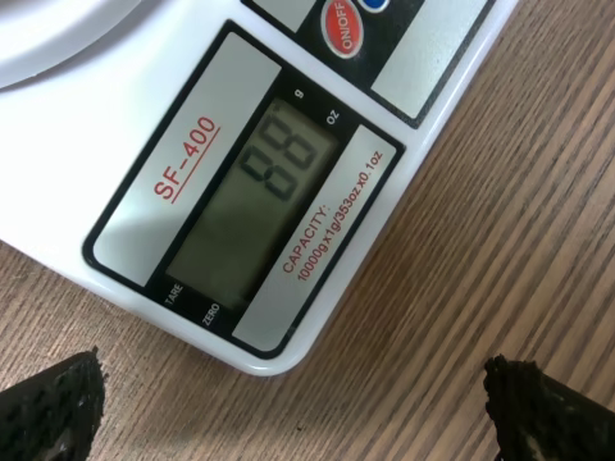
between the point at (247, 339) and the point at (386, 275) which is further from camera The point at (386, 275).
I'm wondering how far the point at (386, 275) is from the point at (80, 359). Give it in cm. 8.4 cm.
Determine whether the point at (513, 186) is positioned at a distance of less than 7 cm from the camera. No.
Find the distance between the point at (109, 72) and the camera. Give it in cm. 9.6 cm.
